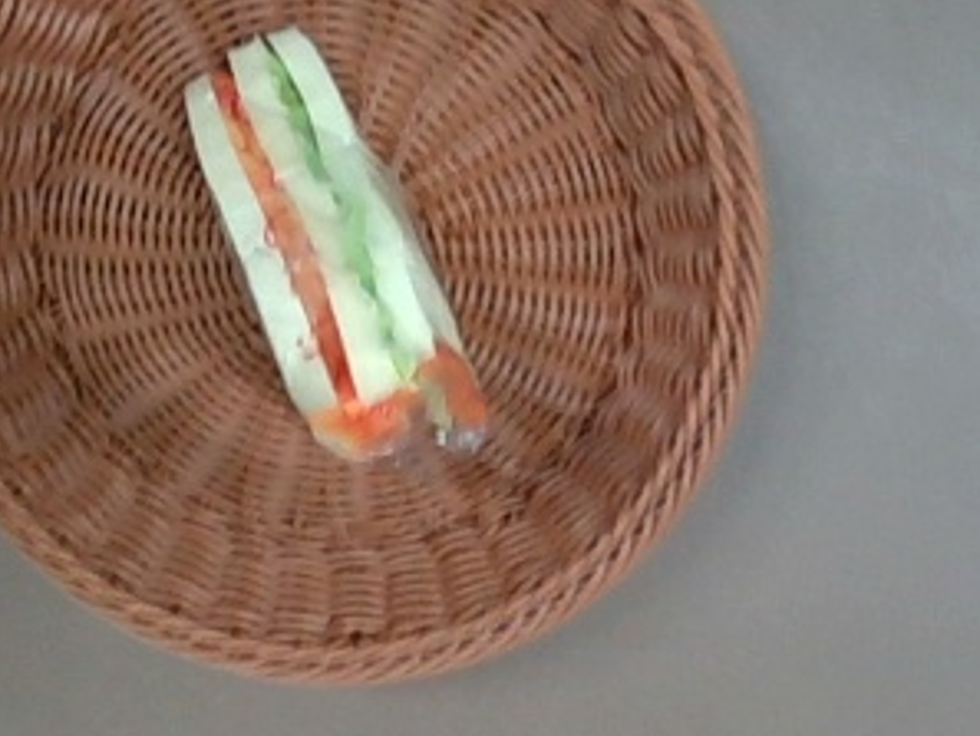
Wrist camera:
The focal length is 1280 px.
1. How wide is the sandwich at (328, 245), so I know how far to open the claw?
a: 2.7 cm
b: 0.8 cm
c: 5.1 cm
d: 1.4 cm
c: 5.1 cm
2. Between the sandwich at (328, 245) and the basket at (37, 443), which is at greater depth?
a: the basket
b: the sandwich
a: the basket
